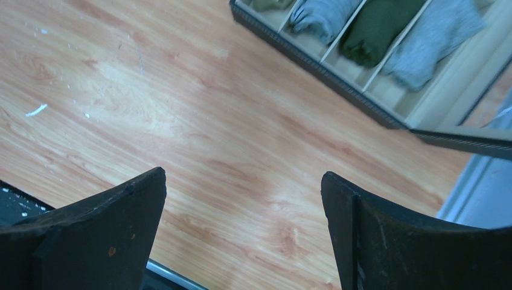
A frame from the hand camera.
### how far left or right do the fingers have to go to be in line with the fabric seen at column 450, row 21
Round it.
The side offset from the fingertips to the fabric seen at column 450, row 21 works out to 22 centimeters right.

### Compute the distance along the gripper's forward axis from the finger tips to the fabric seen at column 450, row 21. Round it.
The gripper's remaining advance to be level with the fabric seen at column 450, row 21 is 20 centimeters.

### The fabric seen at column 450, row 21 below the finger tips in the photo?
No.

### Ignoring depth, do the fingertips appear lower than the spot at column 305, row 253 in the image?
No.

